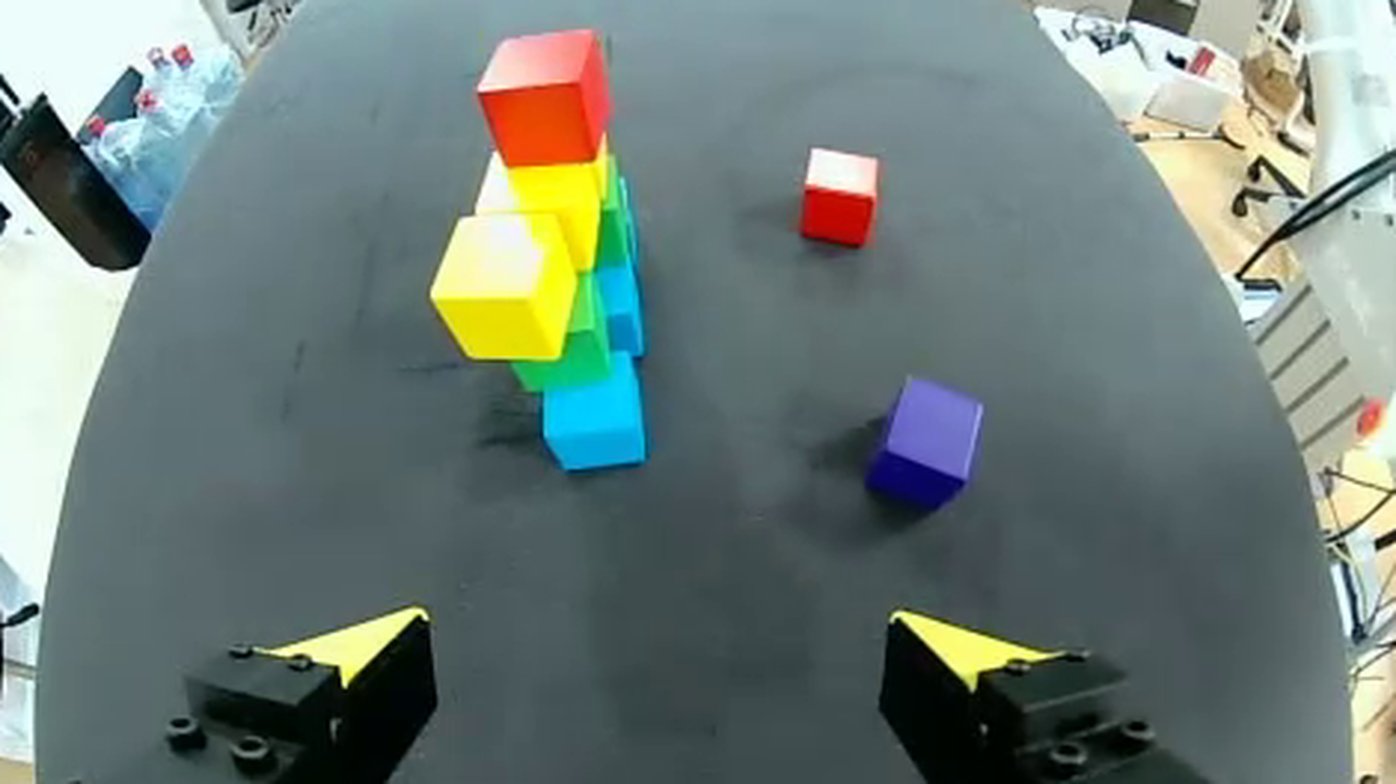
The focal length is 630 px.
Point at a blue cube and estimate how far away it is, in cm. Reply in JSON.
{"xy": [589, 423], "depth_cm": 20.3}
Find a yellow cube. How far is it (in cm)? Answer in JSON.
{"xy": [503, 277], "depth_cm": 15.9}
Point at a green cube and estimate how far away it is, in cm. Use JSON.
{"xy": [583, 363], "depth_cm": 19.9}
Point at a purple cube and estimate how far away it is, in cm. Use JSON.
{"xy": [928, 452], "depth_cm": 18.7}
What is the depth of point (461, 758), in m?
0.179
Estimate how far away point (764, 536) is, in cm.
21.0
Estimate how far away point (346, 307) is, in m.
0.279
